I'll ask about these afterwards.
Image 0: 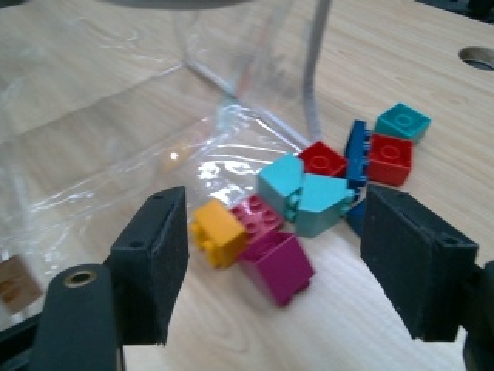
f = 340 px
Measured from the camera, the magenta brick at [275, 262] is 19.7 cm away.
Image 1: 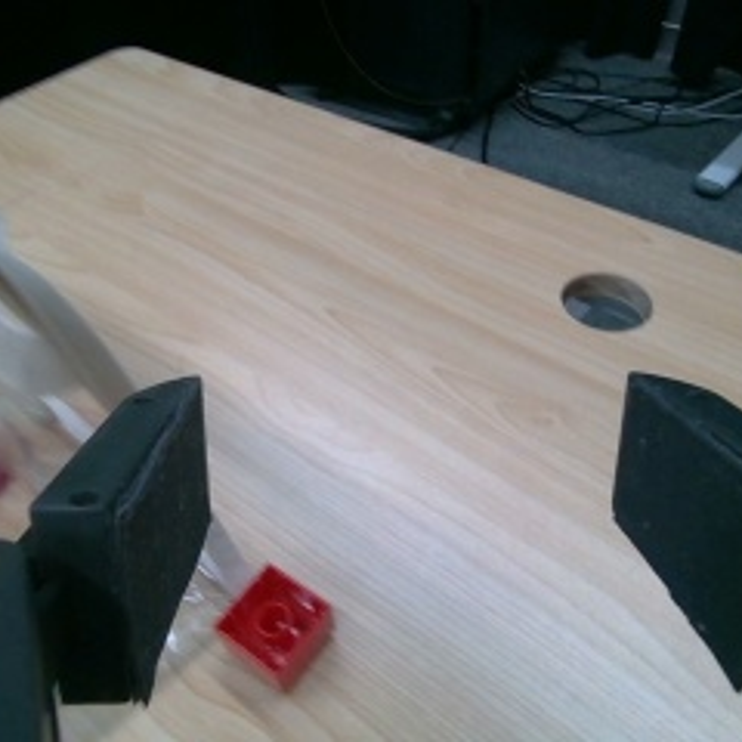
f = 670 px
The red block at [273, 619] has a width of 3.5 cm.
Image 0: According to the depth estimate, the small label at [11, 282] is 17.4 cm from the camera.
